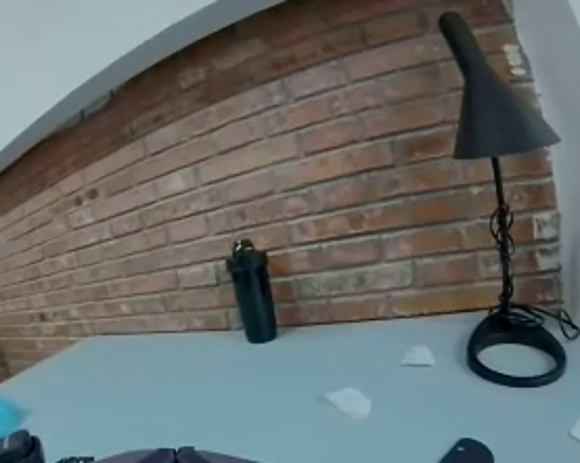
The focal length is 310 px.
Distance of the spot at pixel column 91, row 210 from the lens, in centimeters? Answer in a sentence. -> The estimated depth of the spot at pixel column 91, row 210 from the camera is 79.9 cm.
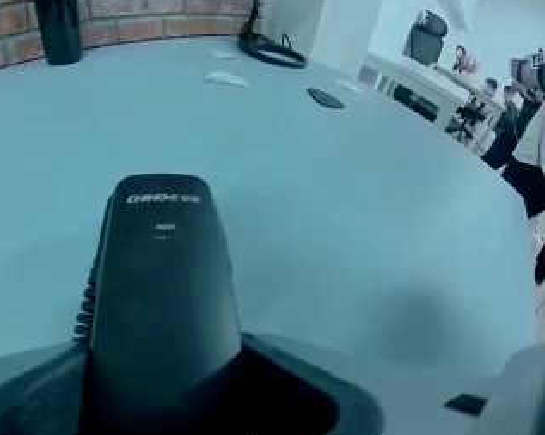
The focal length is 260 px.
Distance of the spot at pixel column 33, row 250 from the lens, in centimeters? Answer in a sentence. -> The estimated depth of the spot at pixel column 33, row 250 from the camera is 11.2 cm.
